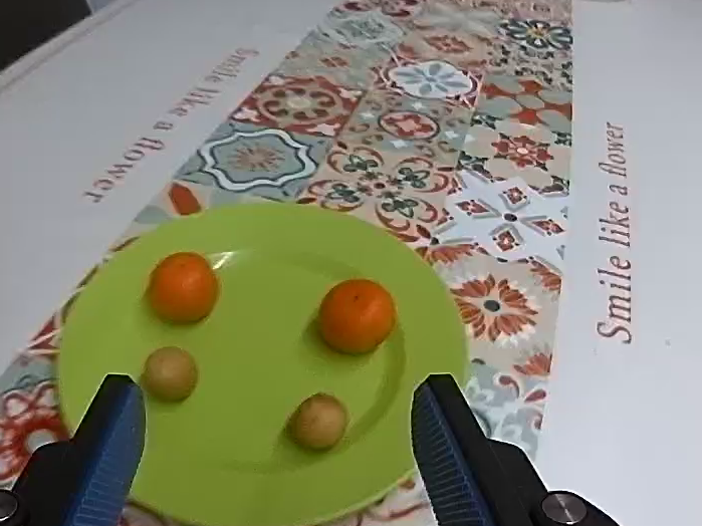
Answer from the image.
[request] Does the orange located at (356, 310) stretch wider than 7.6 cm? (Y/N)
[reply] N.
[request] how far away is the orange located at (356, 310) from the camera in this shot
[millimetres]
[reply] 317 mm.
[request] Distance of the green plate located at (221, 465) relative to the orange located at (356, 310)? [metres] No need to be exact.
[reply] 0.10 m.
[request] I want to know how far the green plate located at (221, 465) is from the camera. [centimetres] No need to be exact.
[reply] 28 cm.
